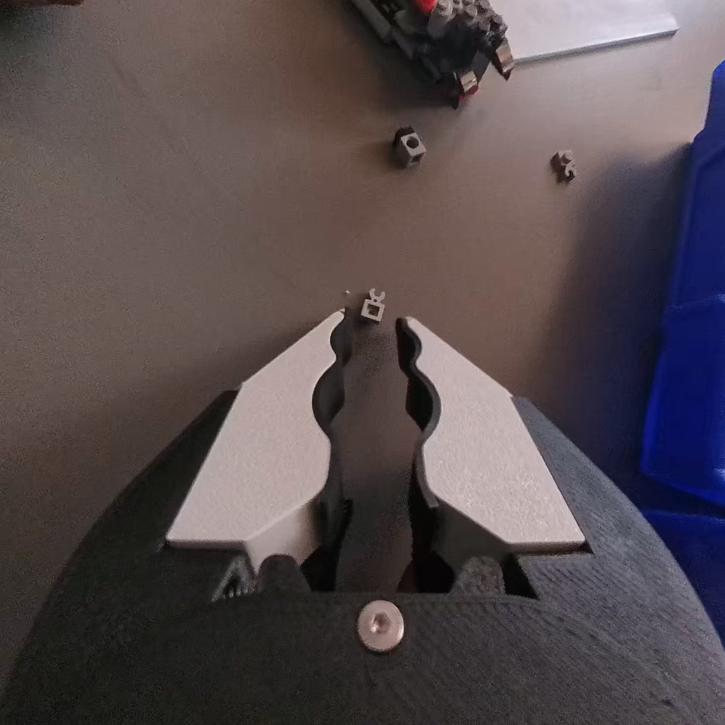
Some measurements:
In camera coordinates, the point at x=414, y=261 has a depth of 17 cm.
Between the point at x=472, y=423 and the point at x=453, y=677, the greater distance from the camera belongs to the point at x=472, y=423.
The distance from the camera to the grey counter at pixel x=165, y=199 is 15 cm.
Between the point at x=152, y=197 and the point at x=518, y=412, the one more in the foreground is the point at x=518, y=412.
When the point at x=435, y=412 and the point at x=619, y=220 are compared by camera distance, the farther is the point at x=619, y=220.
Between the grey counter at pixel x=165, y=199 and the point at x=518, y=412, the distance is 15 cm.
